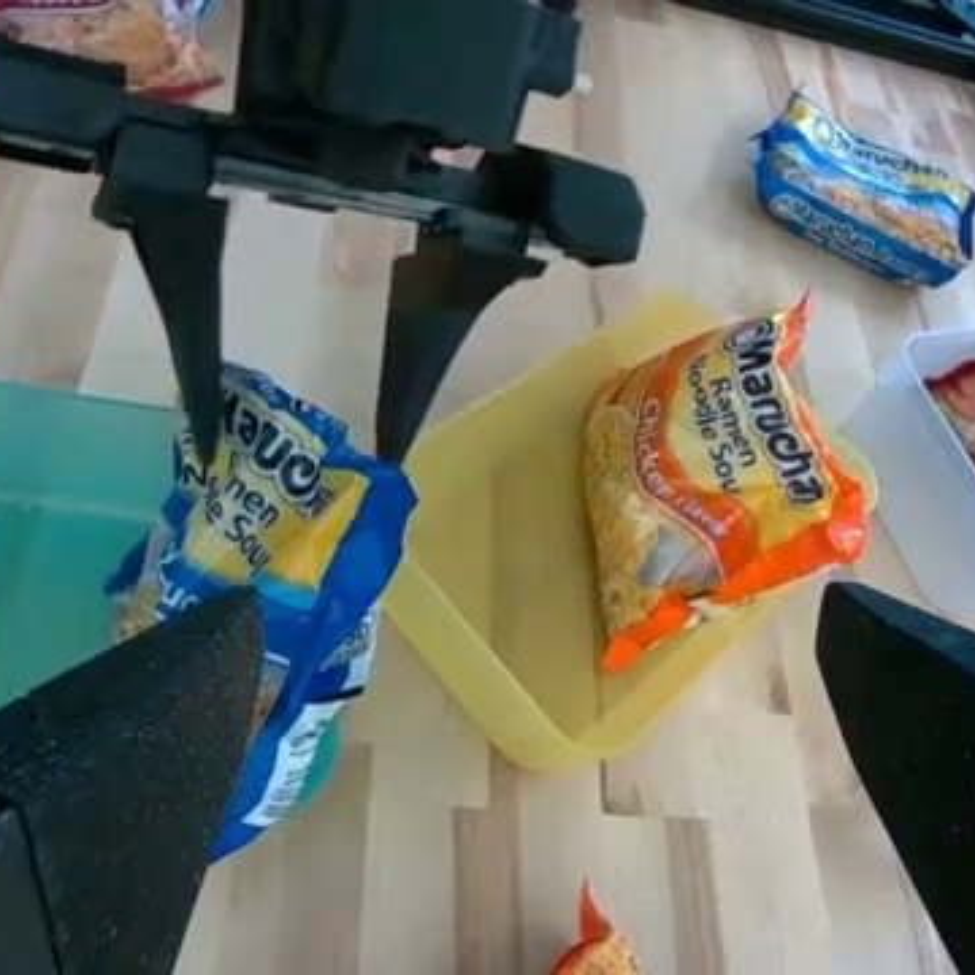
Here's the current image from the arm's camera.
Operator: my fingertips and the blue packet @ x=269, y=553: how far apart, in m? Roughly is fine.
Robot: 0.14 m
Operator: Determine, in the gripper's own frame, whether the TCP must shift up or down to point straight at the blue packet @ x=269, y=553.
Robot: down
